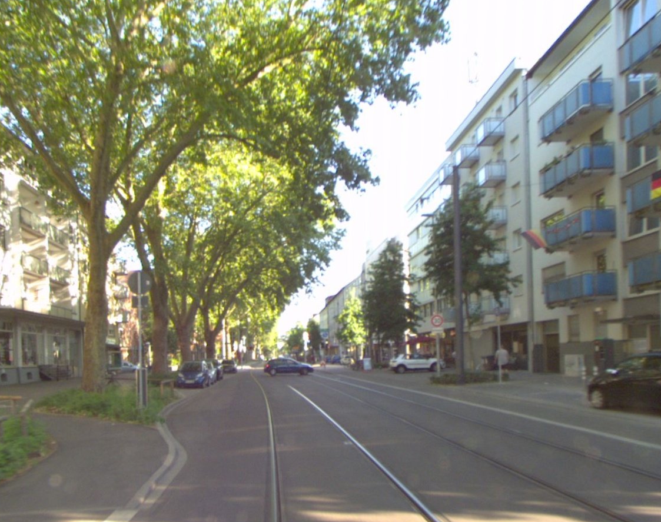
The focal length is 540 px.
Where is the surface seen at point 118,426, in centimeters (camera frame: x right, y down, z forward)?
(-520, 396, 1204)

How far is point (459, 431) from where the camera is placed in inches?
456

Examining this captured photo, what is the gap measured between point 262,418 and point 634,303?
17.8m

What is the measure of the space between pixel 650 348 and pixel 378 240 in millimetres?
59281

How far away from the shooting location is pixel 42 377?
3577 cm

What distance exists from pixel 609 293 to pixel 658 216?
4709 millimetres

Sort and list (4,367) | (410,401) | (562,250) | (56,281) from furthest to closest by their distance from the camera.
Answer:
(56,281) → (4,367) → (562,250) → (410,401)

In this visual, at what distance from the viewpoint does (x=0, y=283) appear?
105ft

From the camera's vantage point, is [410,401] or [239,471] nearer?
[239,471]

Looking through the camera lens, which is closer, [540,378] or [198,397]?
[198,397]

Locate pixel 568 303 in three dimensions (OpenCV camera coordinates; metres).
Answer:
(11.70, 2.36, 28.58)

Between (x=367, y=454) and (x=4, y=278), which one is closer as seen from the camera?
(x=367, y=454)

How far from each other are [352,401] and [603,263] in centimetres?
1522

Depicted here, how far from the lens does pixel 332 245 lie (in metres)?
57.1

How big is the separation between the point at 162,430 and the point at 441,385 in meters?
16.9

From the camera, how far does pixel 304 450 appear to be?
9.31 metres

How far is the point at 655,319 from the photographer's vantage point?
879 inches

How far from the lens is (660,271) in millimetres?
20713

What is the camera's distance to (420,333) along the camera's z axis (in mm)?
55863

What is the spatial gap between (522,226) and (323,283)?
2571 centimetres

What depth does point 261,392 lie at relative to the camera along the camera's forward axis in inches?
921

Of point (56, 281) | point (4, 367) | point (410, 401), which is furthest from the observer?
point (56, 281)

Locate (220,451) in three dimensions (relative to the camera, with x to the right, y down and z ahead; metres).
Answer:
(-2.03, 3.48, 9.23)
